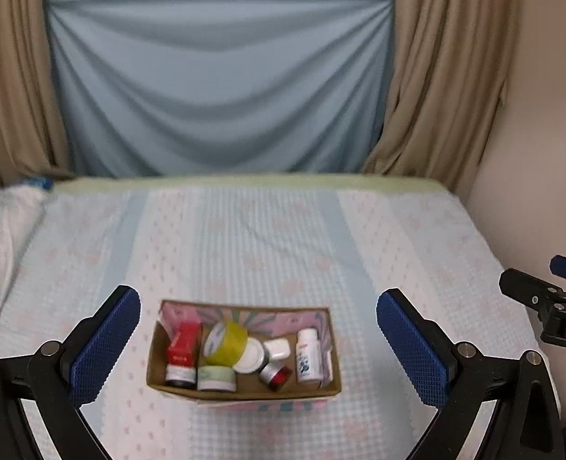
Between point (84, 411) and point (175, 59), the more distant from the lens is point (175, 59).
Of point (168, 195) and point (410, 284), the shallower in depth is point (410, 284).
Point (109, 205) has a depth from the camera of 75 centimeters.
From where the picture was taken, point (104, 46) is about 67 centimeters away.
